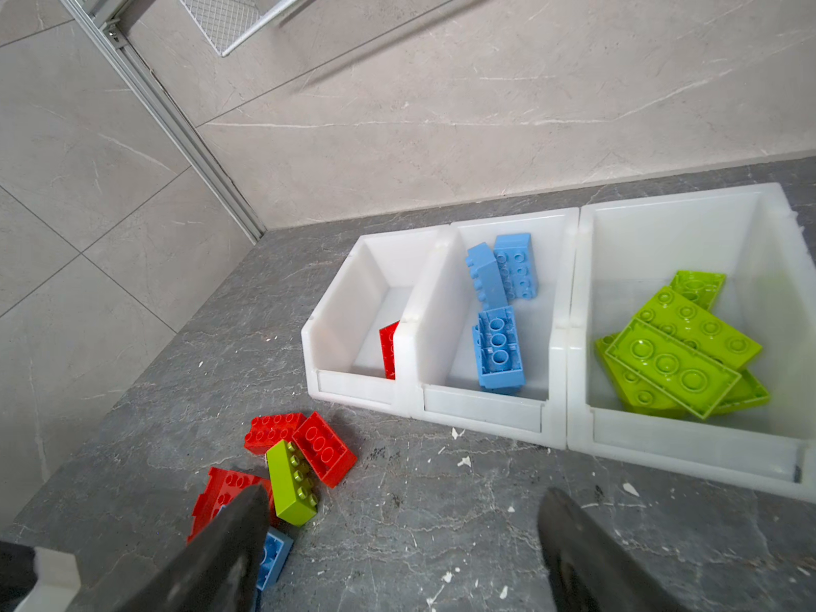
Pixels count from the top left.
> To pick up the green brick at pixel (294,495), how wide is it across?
1.3 in.
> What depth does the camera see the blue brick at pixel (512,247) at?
12.3 in.
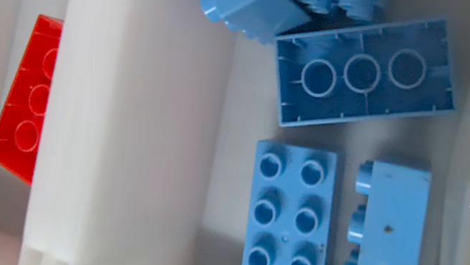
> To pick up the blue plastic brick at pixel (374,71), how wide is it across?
1.2 in.
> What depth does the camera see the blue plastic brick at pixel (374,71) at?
6.9 in.
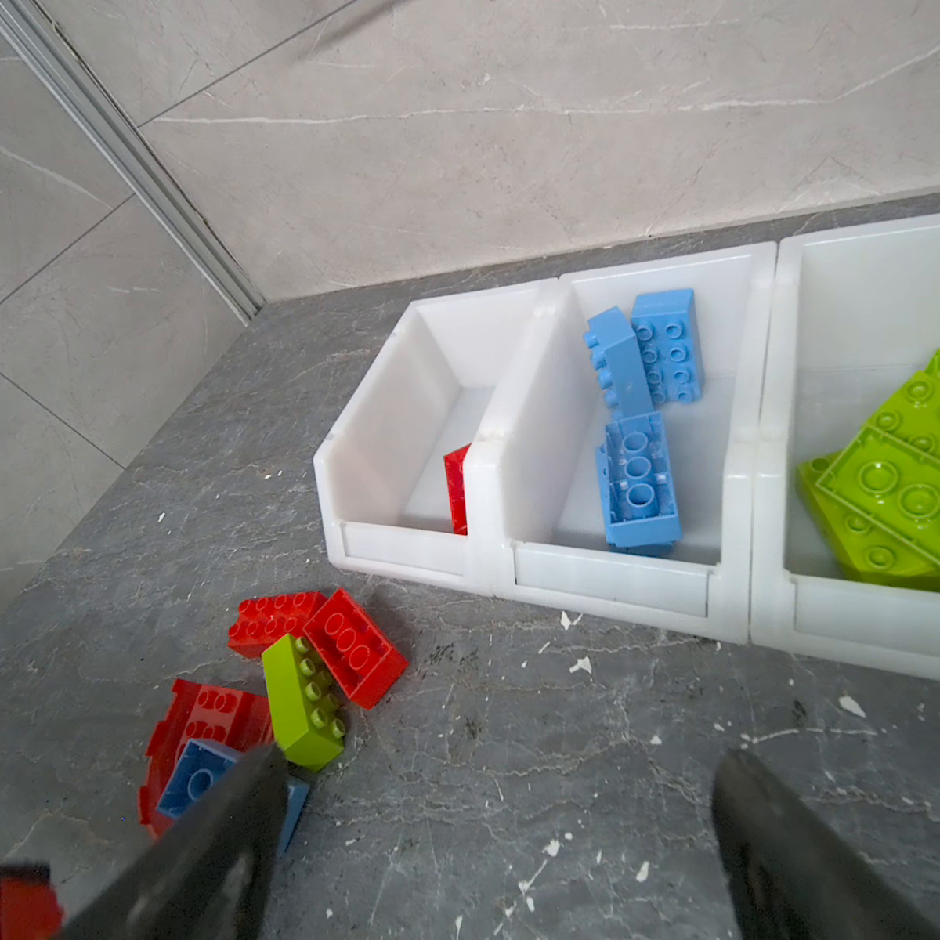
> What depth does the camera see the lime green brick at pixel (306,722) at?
10.5 in.
